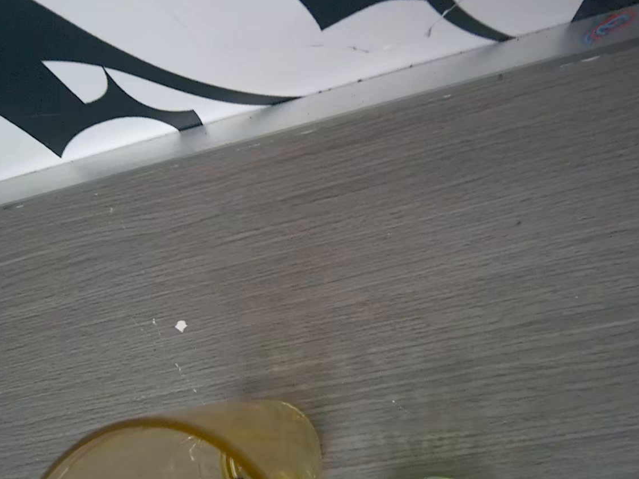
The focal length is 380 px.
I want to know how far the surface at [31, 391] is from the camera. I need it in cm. 24.4cm
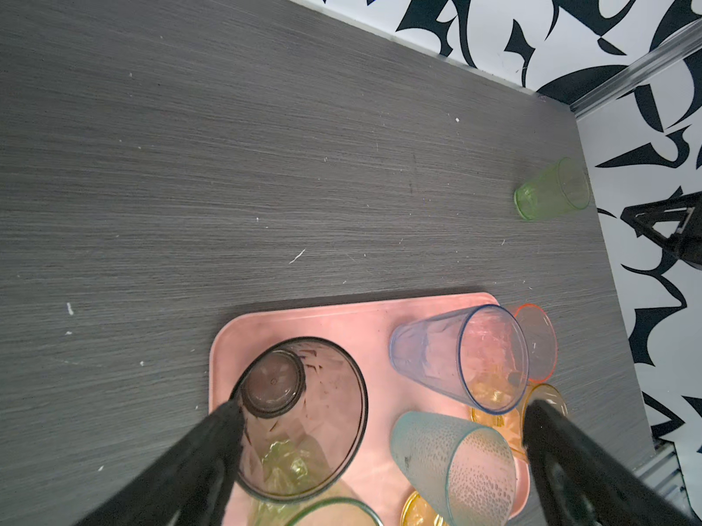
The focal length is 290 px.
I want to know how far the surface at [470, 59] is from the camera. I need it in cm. 53.2cm
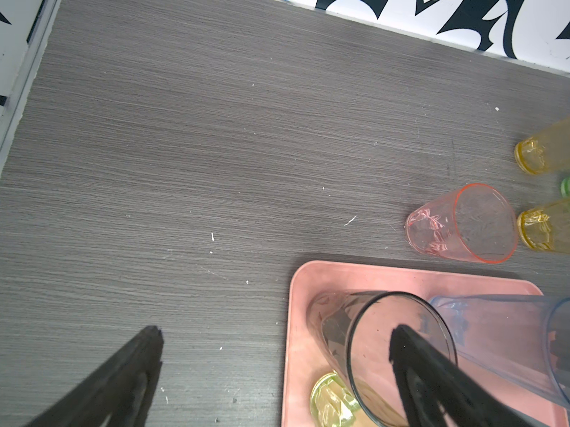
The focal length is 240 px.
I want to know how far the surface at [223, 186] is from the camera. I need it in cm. 30.9cm
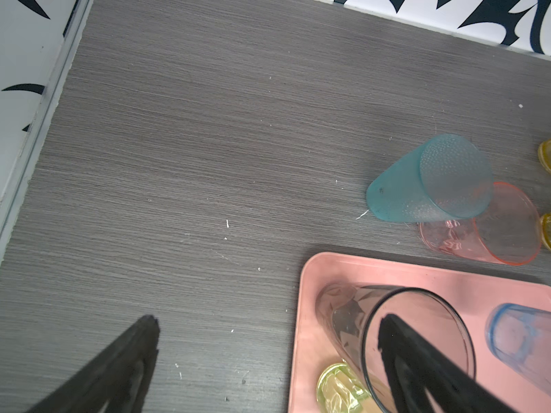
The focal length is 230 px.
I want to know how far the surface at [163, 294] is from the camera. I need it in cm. 27.2cm
